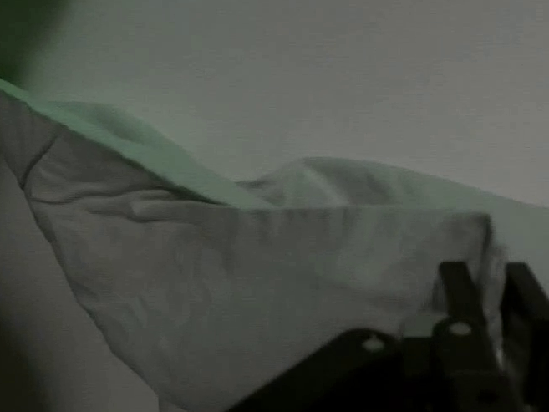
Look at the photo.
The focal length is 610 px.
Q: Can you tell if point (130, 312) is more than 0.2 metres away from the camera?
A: yes
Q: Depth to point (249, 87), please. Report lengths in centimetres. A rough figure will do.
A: about 34 centimetres
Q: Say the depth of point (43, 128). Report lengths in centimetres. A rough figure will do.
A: about 38 centimetres
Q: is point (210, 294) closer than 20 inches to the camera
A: yes
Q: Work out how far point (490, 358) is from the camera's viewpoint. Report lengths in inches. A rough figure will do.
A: about 4 inches
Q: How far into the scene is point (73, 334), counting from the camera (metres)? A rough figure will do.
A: about 0.47 metres
